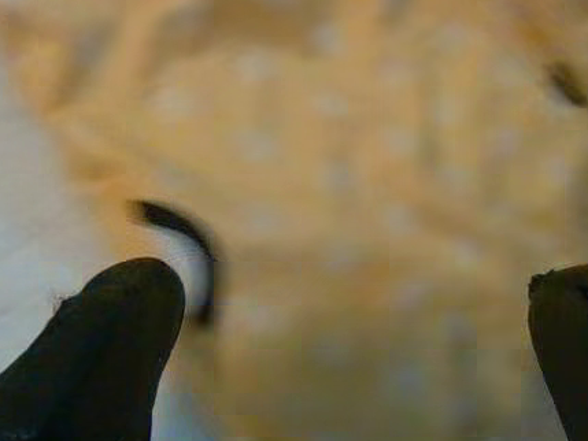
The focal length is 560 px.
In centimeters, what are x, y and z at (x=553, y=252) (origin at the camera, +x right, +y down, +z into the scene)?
(10.1, 1.3, 21.5)

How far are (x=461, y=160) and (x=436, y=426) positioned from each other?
0.301ft

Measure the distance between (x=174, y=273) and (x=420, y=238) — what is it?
0.337 feet

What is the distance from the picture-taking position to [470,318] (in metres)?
0.189

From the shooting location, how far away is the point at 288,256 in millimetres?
167

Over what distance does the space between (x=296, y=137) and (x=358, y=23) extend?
2.12 inches

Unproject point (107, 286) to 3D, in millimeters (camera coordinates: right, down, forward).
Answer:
(-29, 10, 87)

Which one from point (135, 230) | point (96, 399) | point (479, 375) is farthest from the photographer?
point (479, 375)

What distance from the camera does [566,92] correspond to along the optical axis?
0.225 metres

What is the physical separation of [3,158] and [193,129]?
0.068 metres

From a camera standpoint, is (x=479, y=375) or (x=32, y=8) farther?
(x=479, y=375)

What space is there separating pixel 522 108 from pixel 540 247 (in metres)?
0.053

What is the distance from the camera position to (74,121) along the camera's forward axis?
0.536 ft

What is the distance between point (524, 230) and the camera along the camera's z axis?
20.3cm

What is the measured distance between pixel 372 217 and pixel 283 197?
0.097 ft

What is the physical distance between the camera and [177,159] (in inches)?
6.61

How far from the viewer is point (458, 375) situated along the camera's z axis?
0.615 ft

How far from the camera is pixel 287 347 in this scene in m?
0.162

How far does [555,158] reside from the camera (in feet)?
0.712

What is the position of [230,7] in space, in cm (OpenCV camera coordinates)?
(-2.1, -7.0, 18.9)

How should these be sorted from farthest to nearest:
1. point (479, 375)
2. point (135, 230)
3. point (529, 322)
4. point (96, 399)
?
point (479, 375) → point (135, 230) → point (529, 322) → point (96, 399)

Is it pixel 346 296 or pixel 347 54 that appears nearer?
pixel 346 296

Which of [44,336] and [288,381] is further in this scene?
[288,381]
